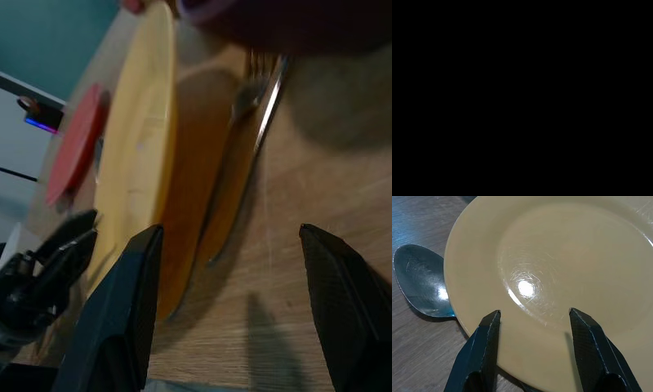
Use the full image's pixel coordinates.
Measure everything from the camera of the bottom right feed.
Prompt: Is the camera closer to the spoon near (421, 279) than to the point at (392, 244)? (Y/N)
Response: Y.

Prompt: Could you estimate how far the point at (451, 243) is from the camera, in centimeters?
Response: 13.2 cm.

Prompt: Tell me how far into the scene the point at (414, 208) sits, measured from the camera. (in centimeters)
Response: 19.4 cm.

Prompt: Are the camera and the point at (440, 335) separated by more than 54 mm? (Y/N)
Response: Y.

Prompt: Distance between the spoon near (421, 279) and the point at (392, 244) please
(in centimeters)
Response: 6.2 cm.

